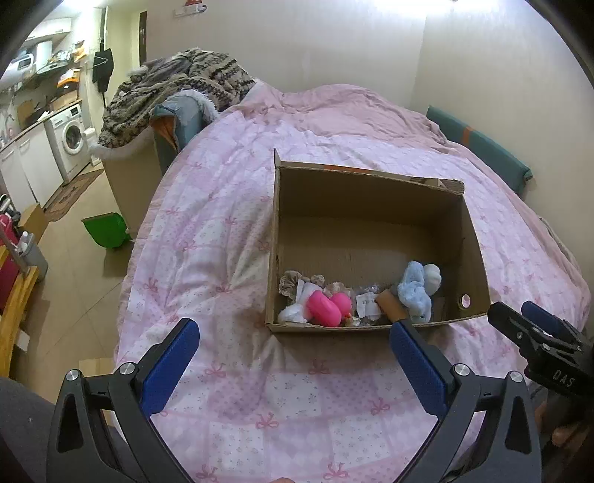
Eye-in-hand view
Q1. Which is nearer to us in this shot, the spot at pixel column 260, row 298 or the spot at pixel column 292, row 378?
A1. the spot at pixel column 292, row 378

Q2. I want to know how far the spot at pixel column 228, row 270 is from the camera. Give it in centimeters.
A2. approx. 33.2 cm

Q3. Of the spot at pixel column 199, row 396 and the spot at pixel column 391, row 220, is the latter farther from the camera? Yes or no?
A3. yes

